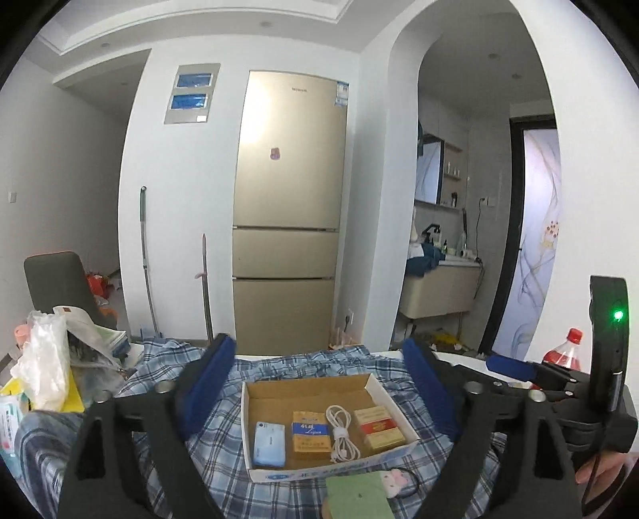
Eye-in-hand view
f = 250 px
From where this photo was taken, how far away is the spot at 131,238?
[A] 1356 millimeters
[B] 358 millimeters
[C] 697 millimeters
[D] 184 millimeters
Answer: A
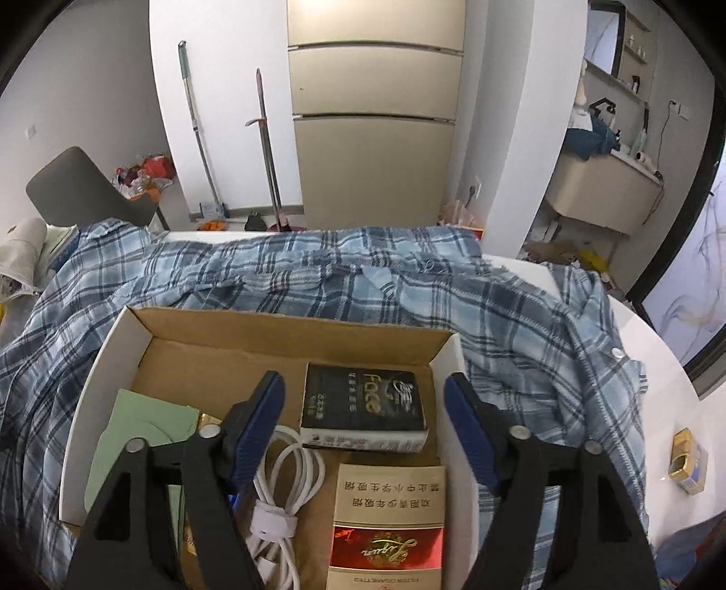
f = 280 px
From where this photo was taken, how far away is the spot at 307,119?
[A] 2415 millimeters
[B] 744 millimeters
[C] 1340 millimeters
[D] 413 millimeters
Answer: B
